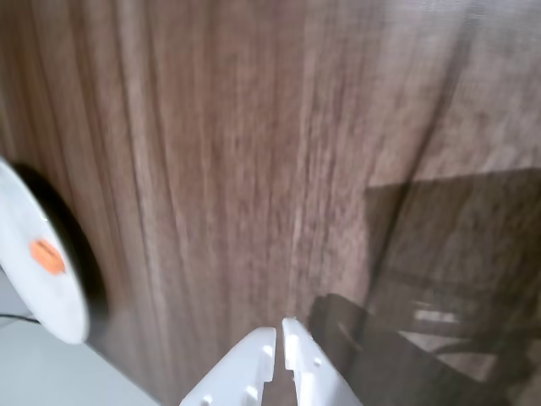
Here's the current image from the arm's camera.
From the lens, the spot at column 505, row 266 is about 3.5 in away.
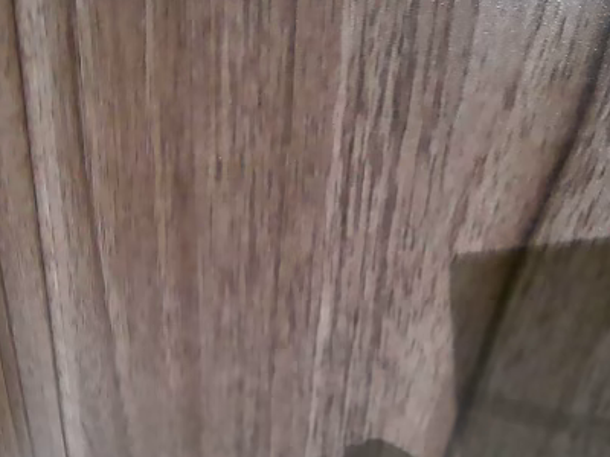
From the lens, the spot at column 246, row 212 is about 5.4 in away.
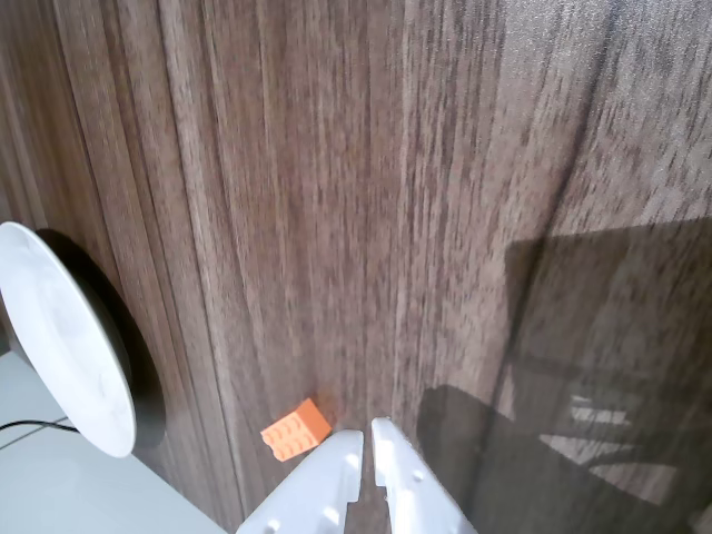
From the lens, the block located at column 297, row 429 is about 6.9 in away.
